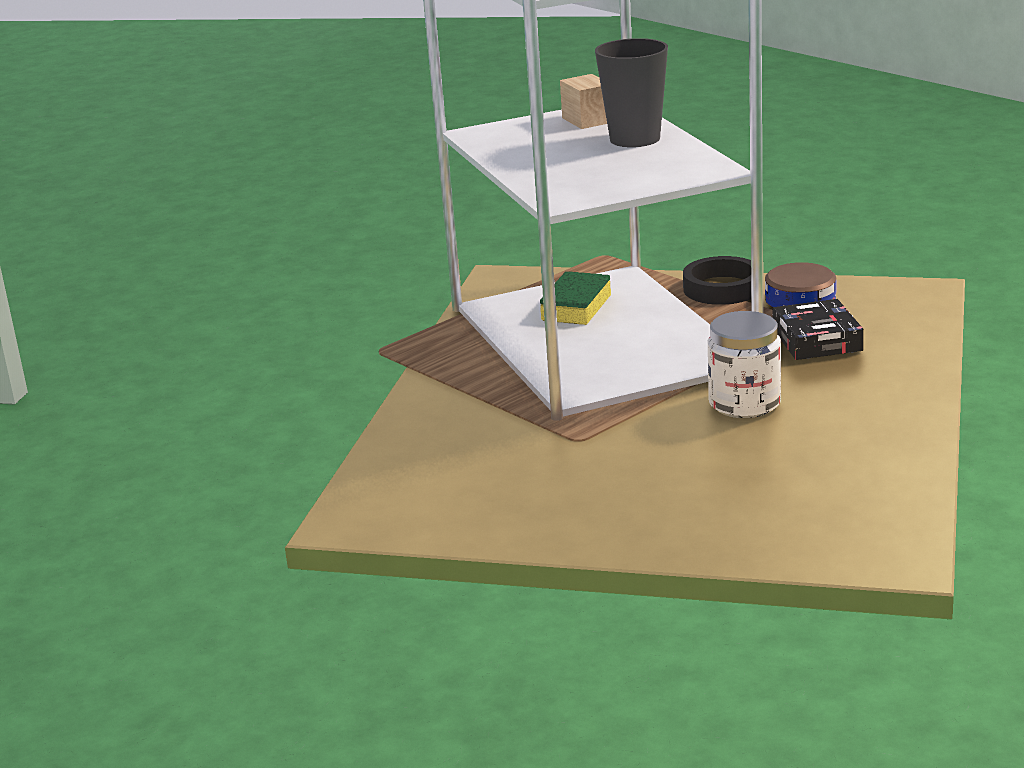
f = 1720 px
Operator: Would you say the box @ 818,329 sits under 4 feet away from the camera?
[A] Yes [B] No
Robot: B
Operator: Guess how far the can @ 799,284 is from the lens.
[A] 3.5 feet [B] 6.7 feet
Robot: B
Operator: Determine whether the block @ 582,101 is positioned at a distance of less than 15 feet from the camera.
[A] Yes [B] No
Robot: A
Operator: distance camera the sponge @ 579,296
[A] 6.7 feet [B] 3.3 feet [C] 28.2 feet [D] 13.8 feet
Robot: A
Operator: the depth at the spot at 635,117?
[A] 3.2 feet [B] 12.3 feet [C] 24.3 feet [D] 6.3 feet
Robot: D
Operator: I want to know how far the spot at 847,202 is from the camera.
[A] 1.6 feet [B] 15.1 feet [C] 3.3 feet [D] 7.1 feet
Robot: B
